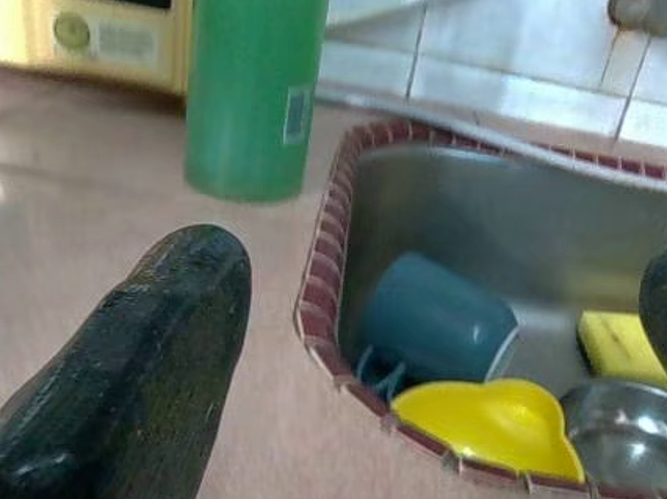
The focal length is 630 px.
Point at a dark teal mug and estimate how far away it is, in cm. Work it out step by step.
Position in the image: (429, 327)
Opposite edges: (365, 308), (496, 373)
Size in the image = sqrt((496 - 365)^2 + (373 - 308)^2) = 146 px
True size: about 9.7 cm
Distance from the camera = focal length * true size / size in the image = 630 * 9.7 / 146 = 41.9 cm
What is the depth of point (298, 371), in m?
0.20
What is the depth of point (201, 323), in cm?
7.9
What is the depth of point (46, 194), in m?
0.27
